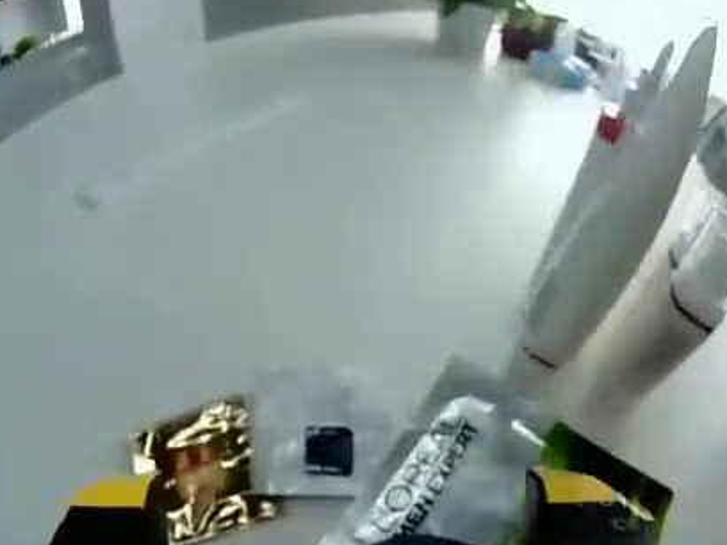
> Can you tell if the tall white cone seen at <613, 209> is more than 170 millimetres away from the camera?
no
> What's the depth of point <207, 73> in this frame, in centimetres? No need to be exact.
Depth: 55 centimetres.
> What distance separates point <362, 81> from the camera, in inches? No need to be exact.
20 inches from the camera.
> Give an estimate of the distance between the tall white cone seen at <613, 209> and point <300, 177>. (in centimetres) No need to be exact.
I'd say 25 centimetres.
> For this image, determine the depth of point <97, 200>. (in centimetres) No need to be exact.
Maybe 29 centimetres.
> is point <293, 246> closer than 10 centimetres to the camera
no
